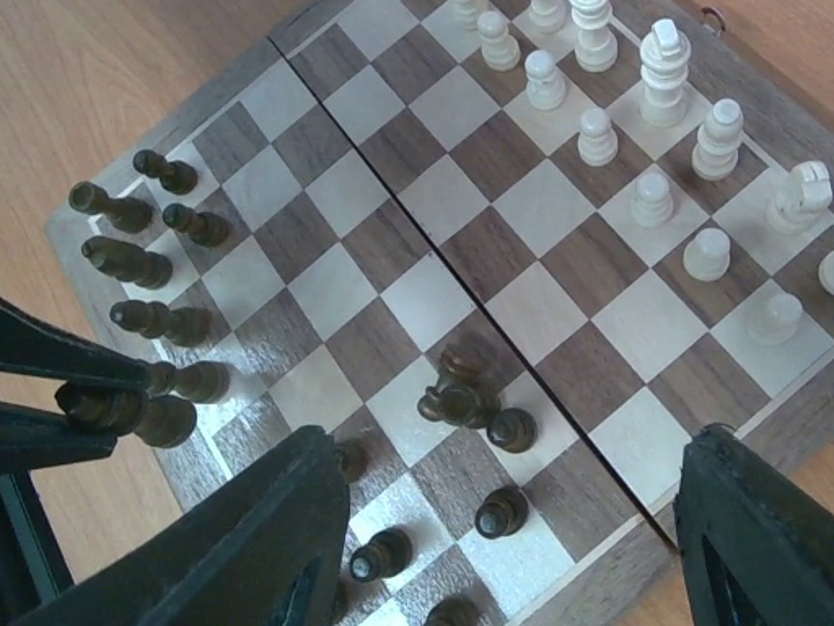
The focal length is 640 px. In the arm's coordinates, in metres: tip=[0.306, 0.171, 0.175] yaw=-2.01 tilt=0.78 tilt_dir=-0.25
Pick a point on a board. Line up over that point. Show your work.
Board: pixel (416, 214)
Spot straight below the gripper: (583, 451)
Offset right in the picture ~ -0.067 m
Offset up in the picture ~ 0.092 m
Picture right, in the arm's axes = (cos(yaw), sin(yaw)) = (cos(-2.01), sin(-2.01)) = (-0.425, -0.905)
Picture up, in the arm's axes = (-sin(yaw), cos(yaw)) = (0.905, -0.425)
Move = offset right * picture right + offset up * picture up = -0.067 * (-0.425, -0.905) + 0.092 * (0.905, -0.425) = (0.112, 0.022) m
Target = tip + move = (0.306, 0.171) + (0.112, 0.022) = (0.418, 0.193) m
Distance to move = sqrt(0.112**2 + 0.022**2) = 0.114 m
Lined up to begin with (within 0.02 m)? 0.114 >= 0.02, so no
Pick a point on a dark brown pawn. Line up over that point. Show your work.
Dark brown pawn: pixel (206, 227)
Spot straight below the gripper: (583, 451)
Offset right in the picture ~ -0.159 m
Offset up in the picture ~ 0.089 m
Picture right, in the arm's axes = (cos(yaw), sin(yaw)) = (cos(-2.01), sin(-2.01)) = (-0.425, -0.905)
Picture up, in the arm's axes = (-sin(yaw), cos(yaw)) = (0.905, -0.425)
Move = offset right * picture right + offset up * picture up = -0.159 * (-0.425, -0.905) + 0.089 * (0.905, -0.425) = (0.148, 0.106) m
Target = tip + move = (0.306, 0.171) + (0.148, 0.106) = (0.454, 0.277) m
Distance to move = sqrt(0.148**2 + 0.106**2) = 0.182 m
Lined up to begin with (within 0.02 m)? 0.182 >= 0.02, so no
